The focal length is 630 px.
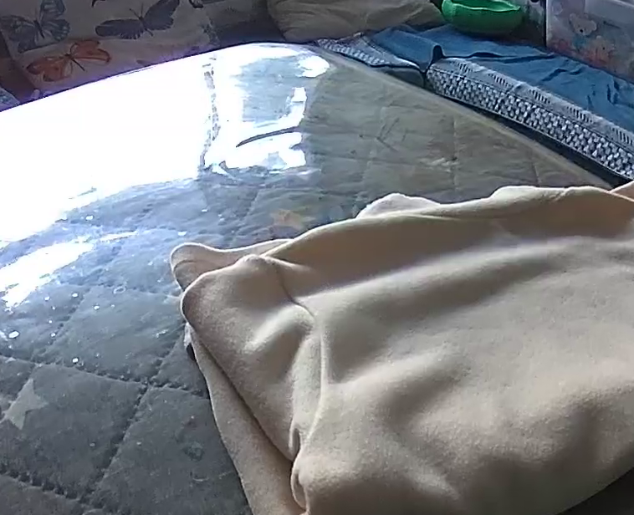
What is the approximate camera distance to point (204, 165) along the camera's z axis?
14.96 inches

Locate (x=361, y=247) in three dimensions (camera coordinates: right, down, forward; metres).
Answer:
(0.017, -0.004, 0.236)

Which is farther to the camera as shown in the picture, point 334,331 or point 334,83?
point 334,83

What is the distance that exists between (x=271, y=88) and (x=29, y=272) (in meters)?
0.282

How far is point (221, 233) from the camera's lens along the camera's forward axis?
314 millimetres

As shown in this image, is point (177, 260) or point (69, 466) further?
point (177, 260)

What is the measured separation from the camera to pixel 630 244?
0.256m

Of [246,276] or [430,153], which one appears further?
[430,153]

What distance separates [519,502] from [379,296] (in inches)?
3.34

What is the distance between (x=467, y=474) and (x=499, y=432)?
0.061 ft

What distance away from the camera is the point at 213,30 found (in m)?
1.849

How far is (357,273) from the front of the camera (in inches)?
9.00

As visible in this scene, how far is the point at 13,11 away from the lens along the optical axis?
1512 millimetres

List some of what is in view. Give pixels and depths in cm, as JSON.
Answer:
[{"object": "cream garment", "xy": [498, 361], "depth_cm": 18.8}, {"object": "quilted grey table", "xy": [12, 344], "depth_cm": 24.0}]

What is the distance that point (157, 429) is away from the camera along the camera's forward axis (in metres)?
0.202

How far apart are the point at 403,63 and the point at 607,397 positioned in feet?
5.283

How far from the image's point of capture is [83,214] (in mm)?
335

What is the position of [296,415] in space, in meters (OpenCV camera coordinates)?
(-0.006, 0.043, 0.166)
